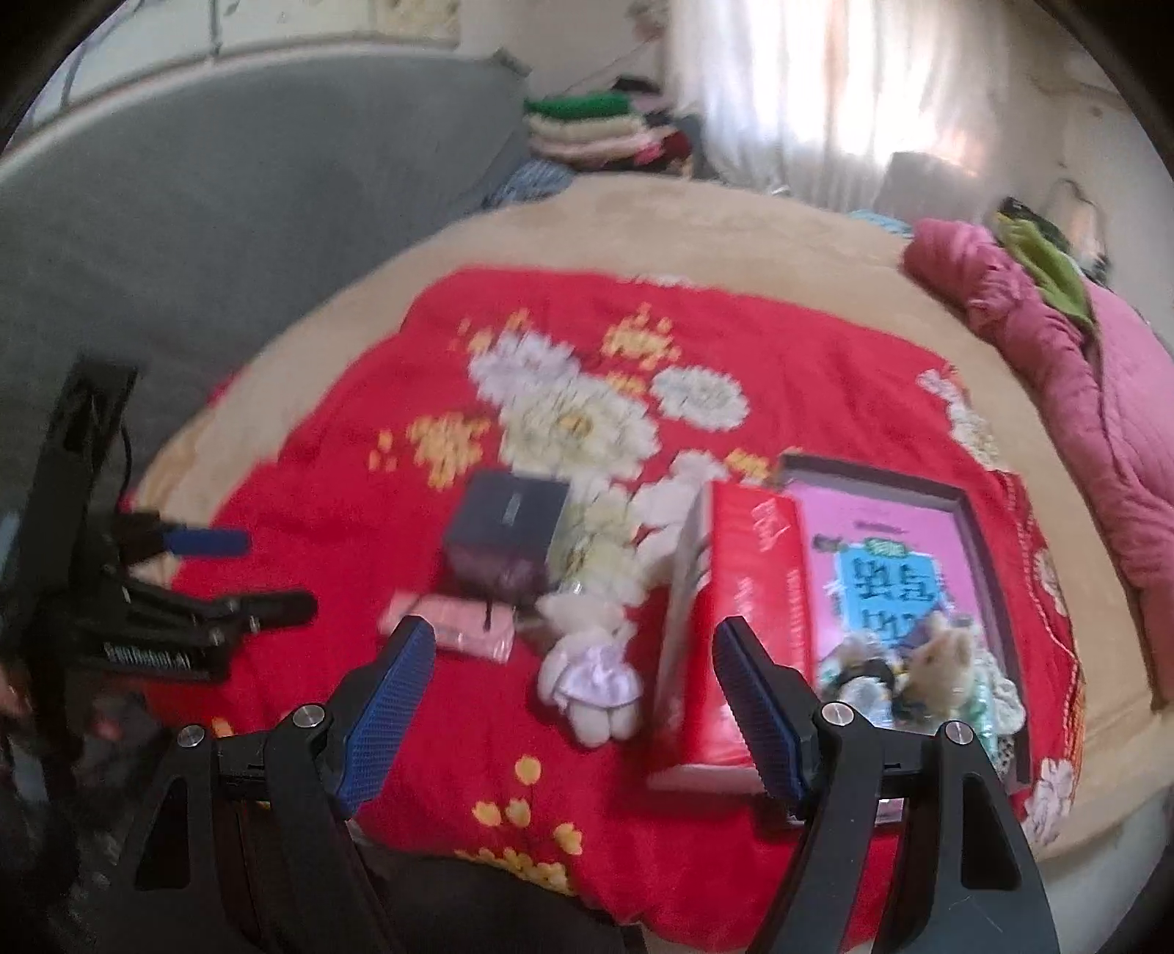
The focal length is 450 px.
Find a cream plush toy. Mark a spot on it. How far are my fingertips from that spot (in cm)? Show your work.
Where the fingertips would meet: at (582, 626), depth: about 12.9 cm
Cream plush toy: at (585, 677), depth: about 24.7 cm
Forward = object depth - fingertip depth = 24.7 - 12.9 = 11.8 cm
Right of the fingertips: about 0.3 cm
Down from the fingertips: about 6.4 cm
Distance = sqrt(forward^2 + right^2 + down^2) = sqrt(11.8^2 + 0.3^2 + 6.4^2) = 13.4 cm
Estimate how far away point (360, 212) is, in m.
0.746
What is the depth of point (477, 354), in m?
0.554
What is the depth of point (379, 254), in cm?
83.2
